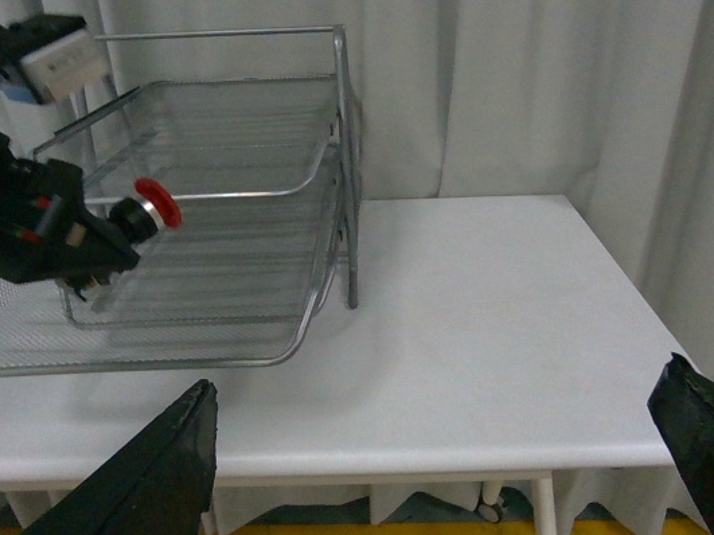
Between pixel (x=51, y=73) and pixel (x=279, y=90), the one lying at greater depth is pixel (x=279, y=90).
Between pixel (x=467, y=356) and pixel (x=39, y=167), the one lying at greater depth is pixel (x=467, y=356).
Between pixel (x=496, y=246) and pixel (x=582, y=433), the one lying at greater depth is pixel (x=496, y=246).
